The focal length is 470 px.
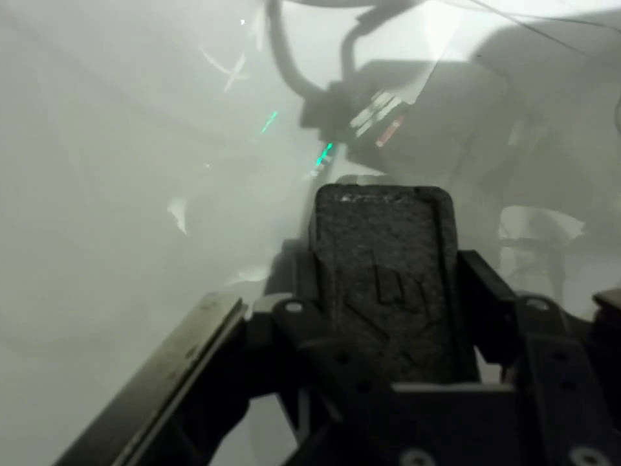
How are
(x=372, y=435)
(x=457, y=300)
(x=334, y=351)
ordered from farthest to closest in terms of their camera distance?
(x=457, y=300) → (x=334, y=351) → (x=372, y=435)

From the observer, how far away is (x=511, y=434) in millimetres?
85

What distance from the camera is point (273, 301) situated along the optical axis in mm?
128

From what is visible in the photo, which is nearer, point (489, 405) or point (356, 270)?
point (489, 405)

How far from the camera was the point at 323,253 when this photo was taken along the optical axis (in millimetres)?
161

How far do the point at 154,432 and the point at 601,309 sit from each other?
0.361 feet

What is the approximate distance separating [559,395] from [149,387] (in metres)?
0.08

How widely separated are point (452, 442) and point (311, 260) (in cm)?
8.0

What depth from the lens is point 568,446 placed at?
7.2cm

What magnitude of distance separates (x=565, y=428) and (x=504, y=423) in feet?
0.04

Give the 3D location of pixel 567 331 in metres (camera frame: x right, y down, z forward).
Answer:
(0.062, 0.024, 0.115)

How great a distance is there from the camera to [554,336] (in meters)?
0.11

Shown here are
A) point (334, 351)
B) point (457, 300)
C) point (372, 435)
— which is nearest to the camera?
point (372, 435)

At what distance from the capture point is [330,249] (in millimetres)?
162

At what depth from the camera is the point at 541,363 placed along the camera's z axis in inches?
3.76

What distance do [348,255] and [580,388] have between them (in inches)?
3.32

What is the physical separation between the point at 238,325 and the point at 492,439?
60 mm

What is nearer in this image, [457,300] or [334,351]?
[334,351]

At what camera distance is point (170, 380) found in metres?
0.09

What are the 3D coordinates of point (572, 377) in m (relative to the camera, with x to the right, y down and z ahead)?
(0.050, 0.028, 0.091)

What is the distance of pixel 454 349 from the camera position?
0.451ft

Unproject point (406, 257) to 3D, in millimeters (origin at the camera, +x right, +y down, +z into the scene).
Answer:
(31, 8, 154)
